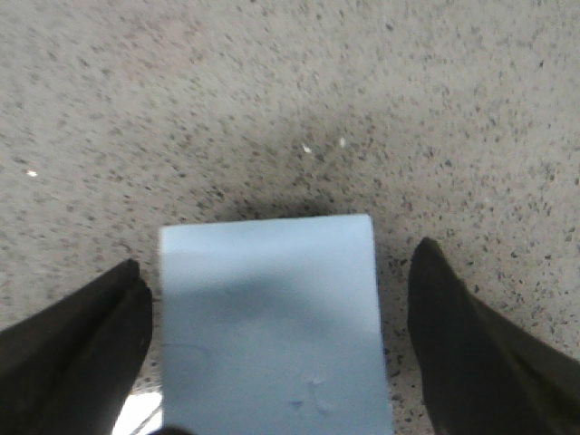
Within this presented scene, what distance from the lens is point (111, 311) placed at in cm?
8.9

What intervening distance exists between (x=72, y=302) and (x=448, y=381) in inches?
2.94

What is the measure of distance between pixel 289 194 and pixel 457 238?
0.071 meters

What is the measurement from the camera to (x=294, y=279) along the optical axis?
0.120m

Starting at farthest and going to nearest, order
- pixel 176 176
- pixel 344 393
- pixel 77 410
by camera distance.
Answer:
1. pixel 176 176
2. pixel 344 393
3. pixel 77 410

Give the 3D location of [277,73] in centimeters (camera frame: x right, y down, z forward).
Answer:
(-0.6, -5.5, 19.7)

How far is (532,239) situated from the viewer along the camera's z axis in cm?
18.4

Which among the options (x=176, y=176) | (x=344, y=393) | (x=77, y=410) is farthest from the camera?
(x=176, y=176)

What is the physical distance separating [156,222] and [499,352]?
5.50 inches

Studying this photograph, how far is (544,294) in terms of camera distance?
17.9cm

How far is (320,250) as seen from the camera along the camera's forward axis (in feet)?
0.401

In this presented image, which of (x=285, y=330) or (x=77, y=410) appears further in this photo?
(x=285, y=330)

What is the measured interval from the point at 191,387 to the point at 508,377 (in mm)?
76

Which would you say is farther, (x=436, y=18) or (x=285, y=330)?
(x=436, y=18)

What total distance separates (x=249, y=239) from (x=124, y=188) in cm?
8.5

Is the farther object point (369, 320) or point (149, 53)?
point (149, 53)

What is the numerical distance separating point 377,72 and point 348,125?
2.9cm

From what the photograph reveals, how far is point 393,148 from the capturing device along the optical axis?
191 millimetres

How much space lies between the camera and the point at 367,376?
0.377ft

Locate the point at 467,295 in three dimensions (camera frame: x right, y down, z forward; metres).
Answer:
(0.035, 0.020, 0.089)

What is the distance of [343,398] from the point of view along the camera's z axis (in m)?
0.114

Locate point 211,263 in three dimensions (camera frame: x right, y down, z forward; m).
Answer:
(-0.022, 0.018, 0.121)

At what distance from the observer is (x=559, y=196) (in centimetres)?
18.8
